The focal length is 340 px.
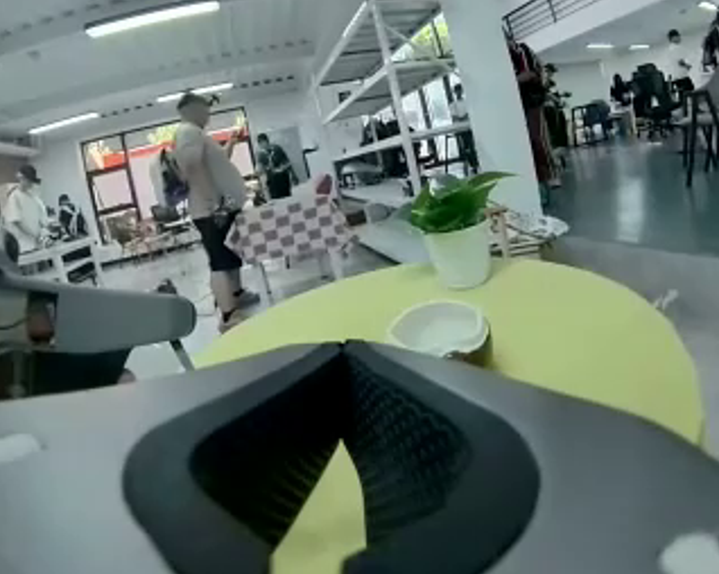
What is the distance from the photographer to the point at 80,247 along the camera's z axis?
111.03 inches

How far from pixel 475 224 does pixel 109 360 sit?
18.78 inches

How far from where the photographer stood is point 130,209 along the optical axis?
4.378 m

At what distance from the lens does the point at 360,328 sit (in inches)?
19.81

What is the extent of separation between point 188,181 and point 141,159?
329.3 cm

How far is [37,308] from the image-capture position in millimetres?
117

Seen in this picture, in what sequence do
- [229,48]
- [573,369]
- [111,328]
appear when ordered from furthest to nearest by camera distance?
1. [229,48]
2. [573,369]
3. [111,328]

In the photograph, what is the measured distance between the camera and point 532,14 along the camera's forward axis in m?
4.805

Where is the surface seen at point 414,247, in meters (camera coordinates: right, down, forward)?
(0.437, -0.299, 2.679)

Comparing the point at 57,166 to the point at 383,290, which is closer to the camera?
the point at 383,290

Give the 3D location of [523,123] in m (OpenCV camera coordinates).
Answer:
(0.939, -0.860, 1.650)

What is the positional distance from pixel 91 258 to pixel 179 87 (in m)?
2.675

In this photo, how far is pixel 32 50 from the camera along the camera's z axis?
198.7 cm

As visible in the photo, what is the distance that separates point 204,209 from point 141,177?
3339mm

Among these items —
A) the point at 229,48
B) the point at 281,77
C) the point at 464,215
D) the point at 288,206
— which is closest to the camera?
the point at 464,215

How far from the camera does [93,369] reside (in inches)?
5.94

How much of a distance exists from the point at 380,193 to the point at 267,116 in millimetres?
2683

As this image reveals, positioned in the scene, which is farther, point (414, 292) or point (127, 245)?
point (127, 245)

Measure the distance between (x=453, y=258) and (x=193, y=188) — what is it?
1924mm

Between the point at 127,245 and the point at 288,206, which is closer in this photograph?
the point at 288,206

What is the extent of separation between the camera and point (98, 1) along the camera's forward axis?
1739 mm

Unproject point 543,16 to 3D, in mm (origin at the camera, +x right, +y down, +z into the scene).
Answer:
(3669, -4807, 4652)

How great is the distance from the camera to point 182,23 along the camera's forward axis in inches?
101.33
